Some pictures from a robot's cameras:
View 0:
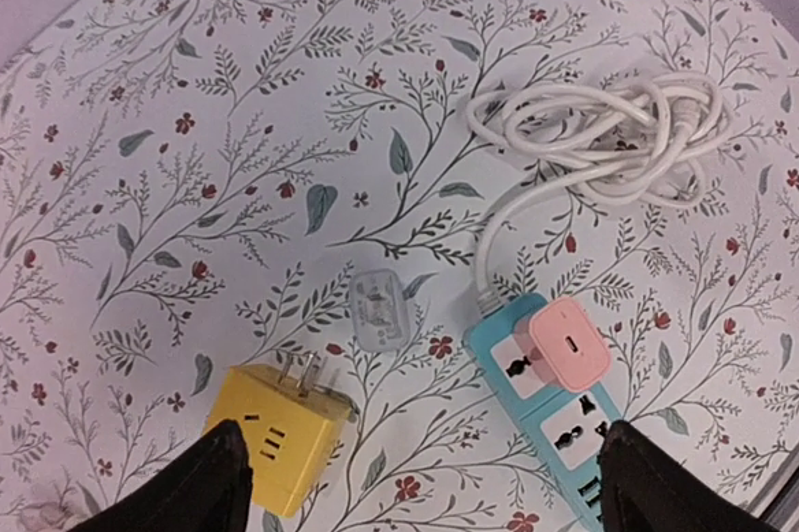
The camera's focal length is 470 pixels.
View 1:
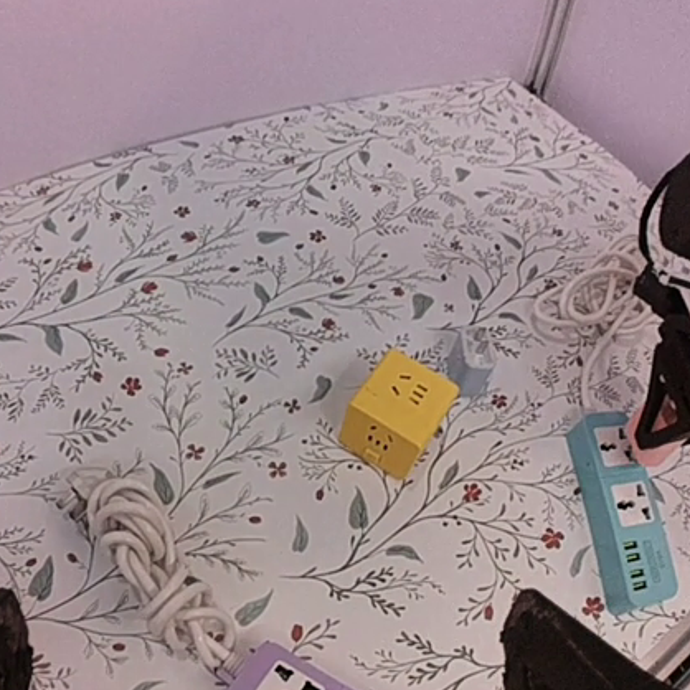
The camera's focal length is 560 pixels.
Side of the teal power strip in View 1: right.
